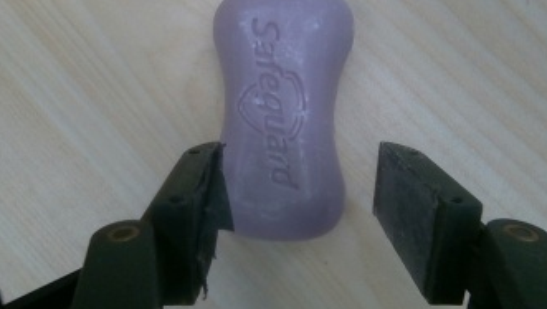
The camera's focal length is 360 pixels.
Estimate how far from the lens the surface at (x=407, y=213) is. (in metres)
0.086 m
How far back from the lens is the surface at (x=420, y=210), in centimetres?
7.9 cm
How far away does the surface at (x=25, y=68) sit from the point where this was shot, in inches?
6.2 in
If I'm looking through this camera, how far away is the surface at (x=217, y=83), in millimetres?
155 mm
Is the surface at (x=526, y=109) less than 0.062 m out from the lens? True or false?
False
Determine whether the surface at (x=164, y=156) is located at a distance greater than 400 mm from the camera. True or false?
False
